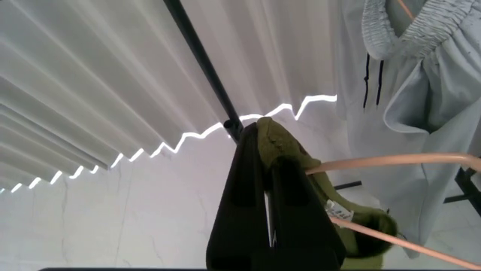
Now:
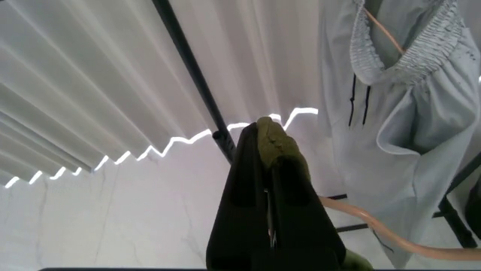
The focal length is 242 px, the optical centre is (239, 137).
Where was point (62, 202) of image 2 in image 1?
[82, 200]
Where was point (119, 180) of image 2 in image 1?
[135, 177]
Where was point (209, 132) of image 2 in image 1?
[220, 126]
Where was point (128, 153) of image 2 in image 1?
[142, 150]
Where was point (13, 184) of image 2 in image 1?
[36, 184]
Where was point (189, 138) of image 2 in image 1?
[200, 132]
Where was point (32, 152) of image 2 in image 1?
[51, 153]
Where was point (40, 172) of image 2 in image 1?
[60, 172]
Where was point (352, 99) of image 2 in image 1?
[366, 78]
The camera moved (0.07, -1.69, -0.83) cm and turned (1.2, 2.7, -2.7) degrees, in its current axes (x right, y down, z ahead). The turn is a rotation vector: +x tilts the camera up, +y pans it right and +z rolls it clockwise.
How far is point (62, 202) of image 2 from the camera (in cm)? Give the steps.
Match in image 1: (82, 200)
Lens distortion: small
Without the rotation = (82, 200) rotated by (-1.2, -2.7, 2.7) degrees = (61, 200)
Parallax in y = 200 − 202 = -2 px, too small to triangulate
Estimated depth ≈ 150.2 cm
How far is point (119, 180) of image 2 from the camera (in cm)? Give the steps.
Match in image 1: (135, 177)
Lens distortion: small
Without the rotation = (135, 177) rotated by (-1.2, -2.7, 2.7) degrees = (119, 178)
Parallax in y = 178 − 180 = -2 px, too small to triangulate
Estimated depth ≈ 150.5 cm
